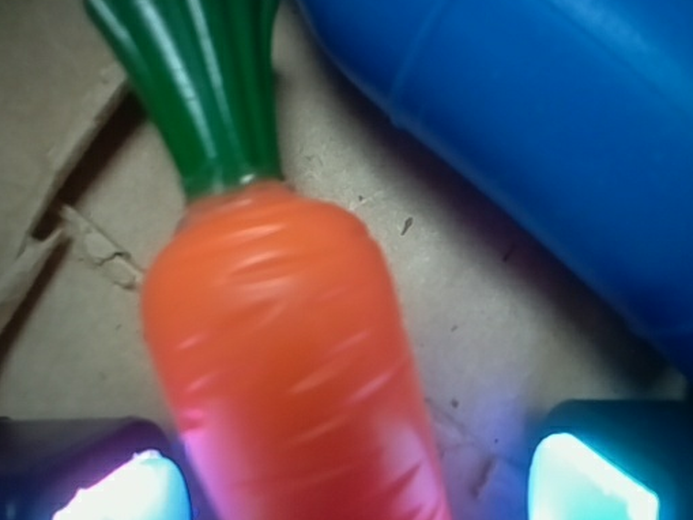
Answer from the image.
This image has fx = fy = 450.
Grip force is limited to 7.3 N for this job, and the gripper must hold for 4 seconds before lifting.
[request] So how far is the carrot seen at (293, 407) from the point at (373, 368)?
[reply] 0.009 m.
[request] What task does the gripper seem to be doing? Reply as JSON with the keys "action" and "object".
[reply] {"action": "pick up", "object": "plastic carrot"}
[request] How far back from the lens is the blue toy seen at (558, 135)?
[reply] 0.047 m.
[request] Distance of the point at (18, 125) from the lens?
[reply] 0.068 m.
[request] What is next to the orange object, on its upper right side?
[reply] a smooth, rounded blue object
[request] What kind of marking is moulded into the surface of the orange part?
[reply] short creases or grooves
[request] What's the distance from my viewpoint to the carrot seen at (293, 407)?
[reply] 0.041 m.
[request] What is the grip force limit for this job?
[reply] 7.3 N
